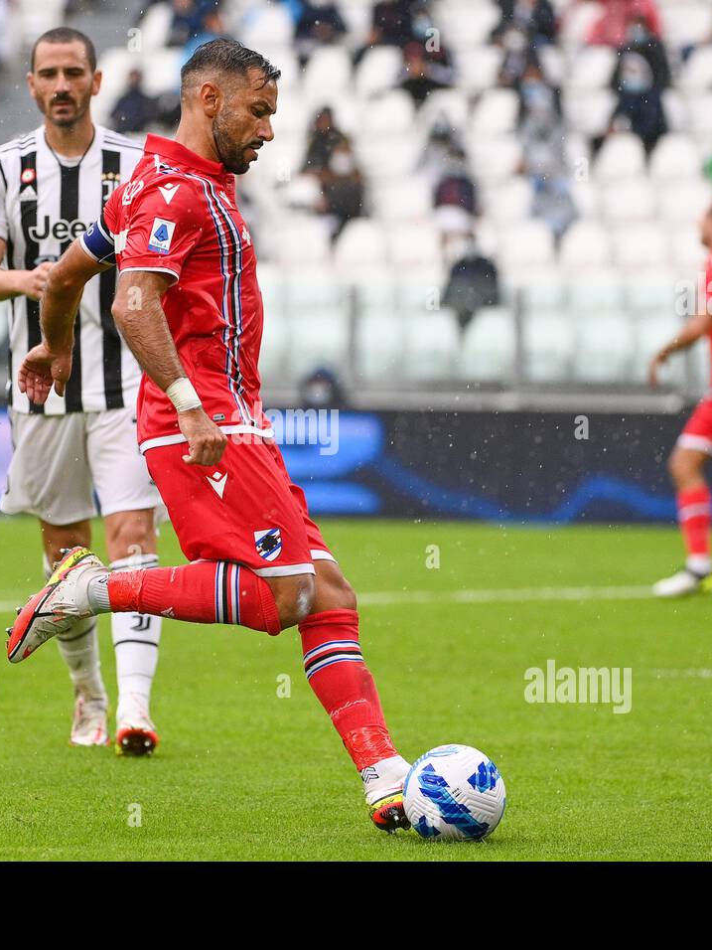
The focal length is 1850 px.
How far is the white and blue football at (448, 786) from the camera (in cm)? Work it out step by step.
Edges: (402, 794), (506, 793)
Physical size ≈ 26.0 cm
Size in pixels = √((506 - 402)² + (794 - 793)²) = 104 px
Depth = focal length · physical size / size in pixels = 1850 · 26.0 / 104 = 462.5 cm
